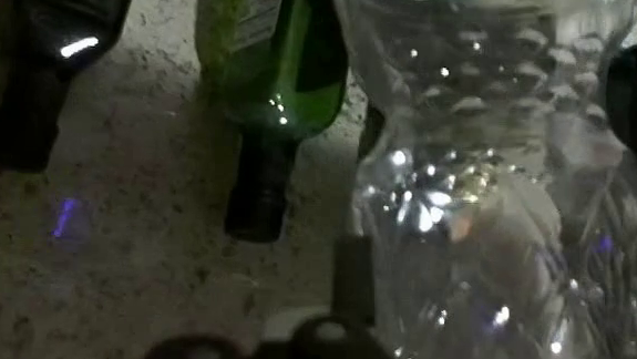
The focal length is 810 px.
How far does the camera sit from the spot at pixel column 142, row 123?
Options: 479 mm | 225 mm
479 mm
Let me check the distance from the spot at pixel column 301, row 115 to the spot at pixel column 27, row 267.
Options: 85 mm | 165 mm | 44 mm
165 mm
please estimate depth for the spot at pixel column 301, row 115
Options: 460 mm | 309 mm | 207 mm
460 mm
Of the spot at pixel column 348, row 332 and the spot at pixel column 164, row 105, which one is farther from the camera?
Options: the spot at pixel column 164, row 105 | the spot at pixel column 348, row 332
the spot at pixel column 164, row 105
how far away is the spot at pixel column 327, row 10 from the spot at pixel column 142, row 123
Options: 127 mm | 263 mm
127 mm
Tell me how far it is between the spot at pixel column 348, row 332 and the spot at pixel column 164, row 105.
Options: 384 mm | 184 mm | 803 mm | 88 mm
384 mm
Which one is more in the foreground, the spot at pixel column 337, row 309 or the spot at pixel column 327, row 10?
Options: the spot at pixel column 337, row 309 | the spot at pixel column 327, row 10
the spot at pixel column 337, row 309
